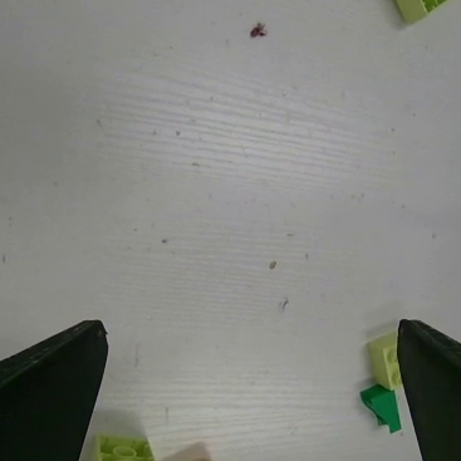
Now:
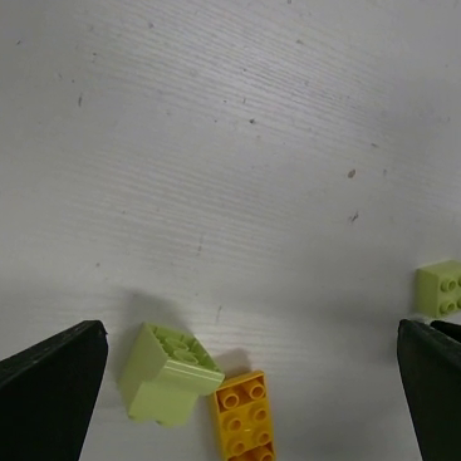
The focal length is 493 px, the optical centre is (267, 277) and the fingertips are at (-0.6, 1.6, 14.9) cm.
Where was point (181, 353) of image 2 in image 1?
out of view
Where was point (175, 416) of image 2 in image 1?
out of view
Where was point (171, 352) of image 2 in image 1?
out of view
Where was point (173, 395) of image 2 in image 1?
out of view
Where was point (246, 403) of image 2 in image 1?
out of view
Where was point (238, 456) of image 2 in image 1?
out of view
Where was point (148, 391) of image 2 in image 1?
out of view
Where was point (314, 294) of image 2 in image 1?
[258, 381]
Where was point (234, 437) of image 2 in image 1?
out of view
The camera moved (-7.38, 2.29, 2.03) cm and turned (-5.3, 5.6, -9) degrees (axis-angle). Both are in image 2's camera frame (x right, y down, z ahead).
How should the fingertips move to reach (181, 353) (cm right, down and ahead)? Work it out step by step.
Match in image 1: out of view, so can't triangulate
Depth by eye: about 24.4 cm
Right of the camera = (x - centre x) * depth / focal length = (181 - 267) * 24.4 / 493 = -4.3 cm
Down from the camera = (y - centre y) * depth / focal length = (353 - 277) * 24.4 / 493 = 3.8 cm
From the fingertips = (right, down, depth) - fingertips = (-4.3, 3.8, 24.4) - (-0.6, 1.6, 14.9) = (-3.7, 2.2, 9.5) cm
If I closed now, would that point be between the fingertips? no
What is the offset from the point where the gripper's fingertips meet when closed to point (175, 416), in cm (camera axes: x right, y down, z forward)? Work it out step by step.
Match in image 1: out of view, so can't triangulate
Depth by eye: about 24.7 cm
Right of the camera = (x - centre x) * depth / focal length = (175 - 267) * 24.7 / 493 = -4.6 cm
Down from the camera = (y - centre y) * depth / focal length = (416 - 277) * 24.7 / 493 = 7.0 cm
From the fingertips = (right, down, depth) - fingertips = (-4.6, 7.0, 24.7) - (-0.6, 1.6, 14.9) = (-4.0, 5.4, 9.8) cm
If I closed now, would that point be between the fingertips? no
